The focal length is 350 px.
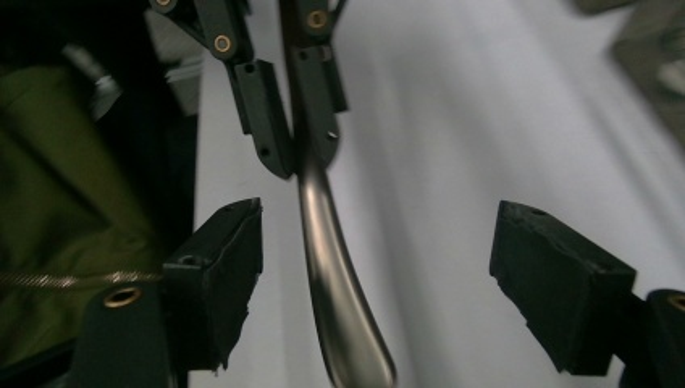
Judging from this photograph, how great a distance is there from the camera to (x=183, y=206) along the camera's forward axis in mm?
286

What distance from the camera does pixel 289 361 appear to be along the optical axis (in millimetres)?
169

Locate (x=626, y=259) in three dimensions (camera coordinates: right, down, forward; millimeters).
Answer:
(136, 31, 167)

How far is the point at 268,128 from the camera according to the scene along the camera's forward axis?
11.8 cm

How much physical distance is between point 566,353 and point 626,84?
206 mm

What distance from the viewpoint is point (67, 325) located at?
219mm

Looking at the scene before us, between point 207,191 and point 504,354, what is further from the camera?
point 207,191

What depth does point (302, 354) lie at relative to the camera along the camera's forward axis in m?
0.170

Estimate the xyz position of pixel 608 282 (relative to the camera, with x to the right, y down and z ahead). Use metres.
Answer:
(0.047, 0.016, 0.061)

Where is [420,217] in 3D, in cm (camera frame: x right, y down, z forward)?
(4.3, 1.3, 19.1)

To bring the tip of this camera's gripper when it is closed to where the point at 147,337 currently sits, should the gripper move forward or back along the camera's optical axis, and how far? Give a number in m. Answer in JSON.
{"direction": "back", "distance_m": 0.058}

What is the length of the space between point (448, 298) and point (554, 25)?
200mm

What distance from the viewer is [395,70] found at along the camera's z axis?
0.240 metres

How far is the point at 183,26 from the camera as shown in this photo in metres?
0.123

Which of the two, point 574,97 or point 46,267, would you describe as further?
point 46,267

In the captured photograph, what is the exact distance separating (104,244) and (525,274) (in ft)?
0.880

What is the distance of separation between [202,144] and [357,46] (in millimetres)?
130

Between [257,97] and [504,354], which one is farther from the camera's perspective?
[504,354]

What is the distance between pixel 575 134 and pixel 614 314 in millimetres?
168

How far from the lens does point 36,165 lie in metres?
0.246

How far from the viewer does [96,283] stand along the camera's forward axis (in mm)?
233

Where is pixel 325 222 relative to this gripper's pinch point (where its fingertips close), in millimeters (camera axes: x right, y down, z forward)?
(-14, 3, 8)

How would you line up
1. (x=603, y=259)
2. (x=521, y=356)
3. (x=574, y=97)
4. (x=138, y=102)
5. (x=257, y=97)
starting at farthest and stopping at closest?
1. (x=138, y=102)
2. (x=574, y=97)
3. (x=521, y=356)
4. (x=257, y=97)
5. (x=603, y=259)

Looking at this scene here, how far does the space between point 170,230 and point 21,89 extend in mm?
146

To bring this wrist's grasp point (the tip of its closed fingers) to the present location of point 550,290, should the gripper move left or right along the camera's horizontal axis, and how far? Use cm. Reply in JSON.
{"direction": "right", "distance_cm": 3.4}

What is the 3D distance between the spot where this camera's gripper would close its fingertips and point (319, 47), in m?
0.059

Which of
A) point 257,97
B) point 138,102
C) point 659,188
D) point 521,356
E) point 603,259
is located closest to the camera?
point 603,259
